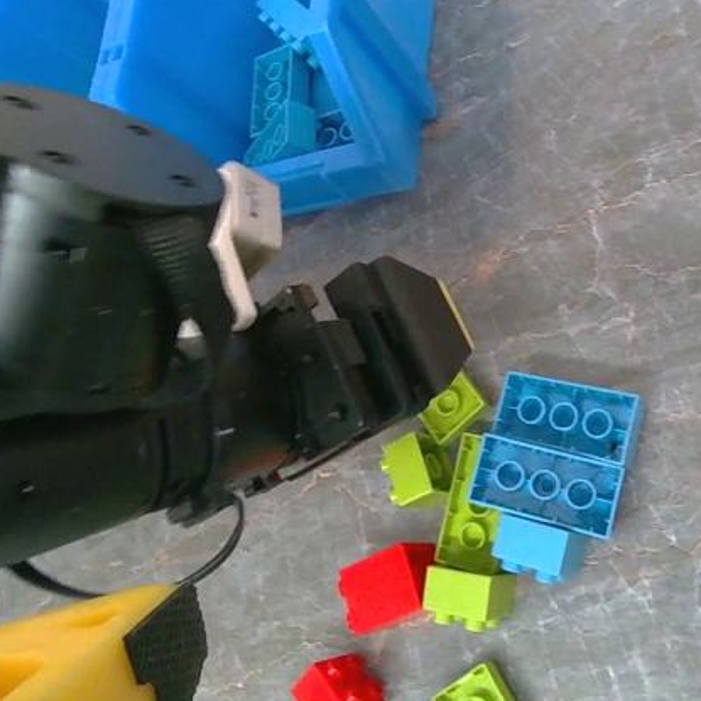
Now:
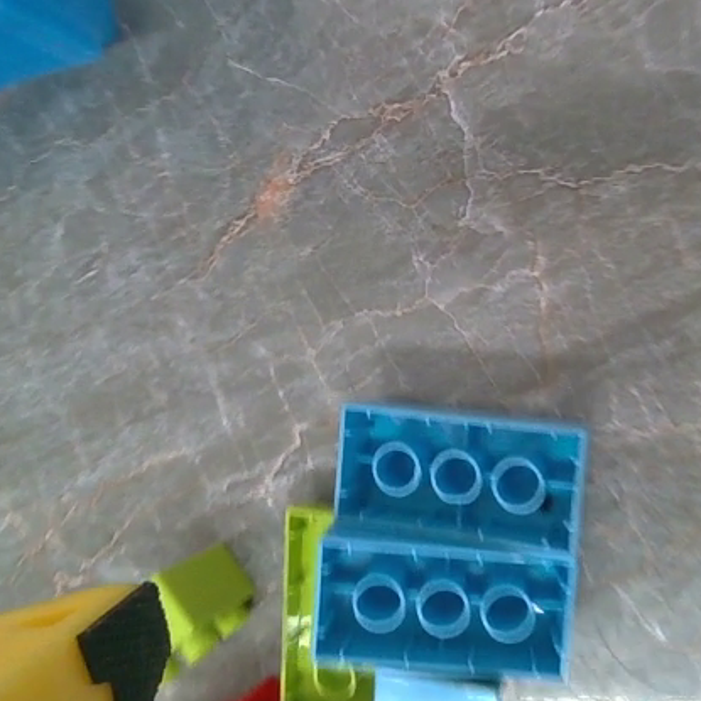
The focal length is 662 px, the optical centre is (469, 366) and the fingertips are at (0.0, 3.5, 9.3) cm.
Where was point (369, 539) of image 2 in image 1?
[510, 439]
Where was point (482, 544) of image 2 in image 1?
[572, 453]
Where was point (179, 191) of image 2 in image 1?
[435, 260]
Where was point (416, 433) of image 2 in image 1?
[546, 391]
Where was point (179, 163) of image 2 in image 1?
[437, 245]
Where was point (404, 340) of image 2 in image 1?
[547, 351]
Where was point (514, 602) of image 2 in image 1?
[585, 488]
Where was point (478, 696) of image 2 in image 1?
[557, 534]
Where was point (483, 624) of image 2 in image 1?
[565, 497]
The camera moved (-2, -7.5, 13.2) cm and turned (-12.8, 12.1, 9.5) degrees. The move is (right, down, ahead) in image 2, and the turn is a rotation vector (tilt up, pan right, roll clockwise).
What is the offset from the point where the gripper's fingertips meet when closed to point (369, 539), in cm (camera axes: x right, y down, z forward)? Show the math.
Same point in image 1: (510, 439)
Lens distortion: small
Corrected for the turn = (510, 439) rotated by (12.8, -12.1, -9.5) degrees = (369, 295)
Disparity in y = 295 - 539 = -244 px
Pixels from centre = 295 - 366 = -71 px
Depth = (focal length * move down - pixels from centre * move ahead) / disparity = (662 * (-7.5) - (-71) * 13.2) / (-244) = (-4965 - (-937.2)) / (-244) = -4027.8 / (-244) = 16.5 cm
Right of the camera = (x - centre x) * depth / focal length = (369 - 469) * 16.5 / 662 = -2.5 cm
Down from the camera = (y - centre y) * depth / focal length = (539 - 366) * 16.5 / 662 = 4.3 cm
Offset = (right, down, depth) - fingertips = (-2.5, 4.3, 16.5) - (0.0, 3.5, 9.3) = (-2.5, 0.8, 7.2) cm
Between the fingers? no
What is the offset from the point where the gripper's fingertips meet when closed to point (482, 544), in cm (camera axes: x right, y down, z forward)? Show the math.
Same point in image 1: (572, 453)
Lens distortion: small
Corrected for the turn = (572, 453) rotated by (12.8, -12.1, -9.5) degrees = (432, 298)
Disparity in y = 298 - 544 = -246 px
Pixels from centre = 298 - 366 = -68 px
Depth = (focal length * move down - pixels from centre * move ahead) / disparity = (662 * (-7.5) - (-68) * 13.2) / (-246) = (-4965 - (-897.6)) / (-246) = -4067.4 / (-246) = 16.5 cm
Right of the camera = (x - centre x) * depth / focal length = (482 - 469) * 16.5 / 662 = 0.3 cm
Down from the camera = (y - centre y) * depth / focal length = (544 - 366) * 16.5 / 662 = 4.4 cm
Offset = (right, down, depth) - fingertips = (0.3, 4.4, 16.5) - (0.0, 3.5, 9.3) = (0.3, 0.9, 7.2) cm
Between the fingers? no
